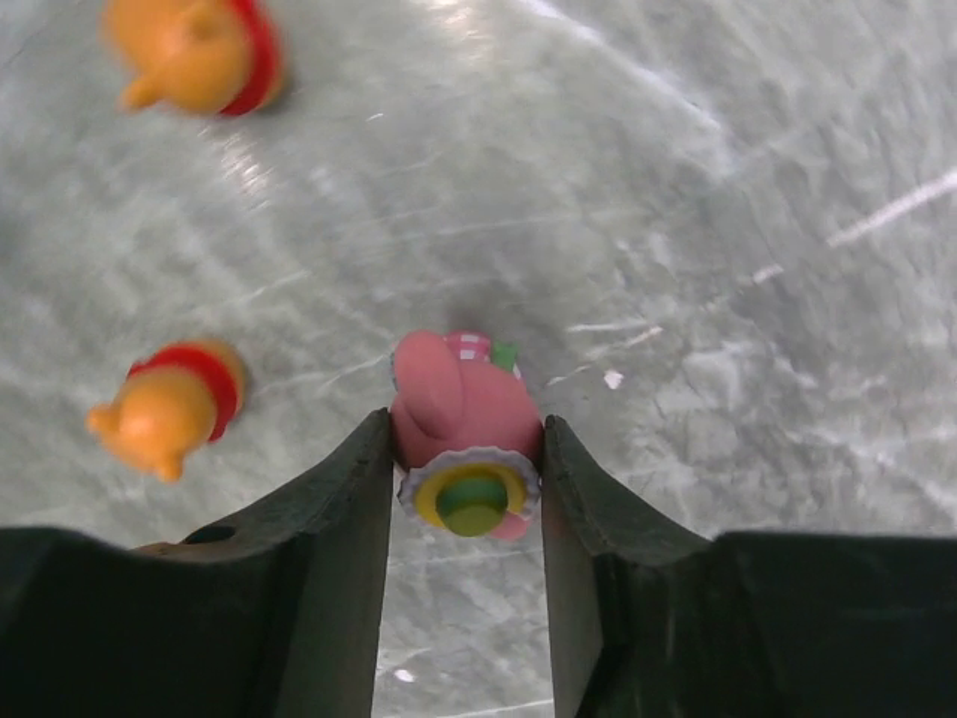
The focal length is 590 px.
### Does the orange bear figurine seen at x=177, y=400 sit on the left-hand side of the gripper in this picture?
Yes.

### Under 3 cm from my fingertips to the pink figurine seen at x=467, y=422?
Yes.

